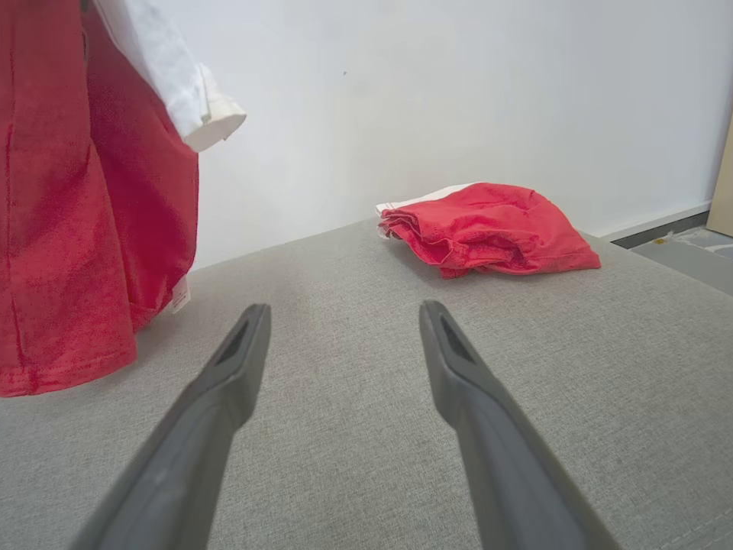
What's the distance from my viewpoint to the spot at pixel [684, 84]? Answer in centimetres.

78.1

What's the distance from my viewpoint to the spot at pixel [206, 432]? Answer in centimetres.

6.5

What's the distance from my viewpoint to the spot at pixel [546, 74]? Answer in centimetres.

71.5

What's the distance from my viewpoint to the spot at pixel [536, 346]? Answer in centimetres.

25.0

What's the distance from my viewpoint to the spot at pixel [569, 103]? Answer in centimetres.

74.7

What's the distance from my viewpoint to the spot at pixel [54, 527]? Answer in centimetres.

18.6

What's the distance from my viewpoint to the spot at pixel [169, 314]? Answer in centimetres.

35.5

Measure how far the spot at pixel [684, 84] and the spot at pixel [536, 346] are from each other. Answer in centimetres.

88.0

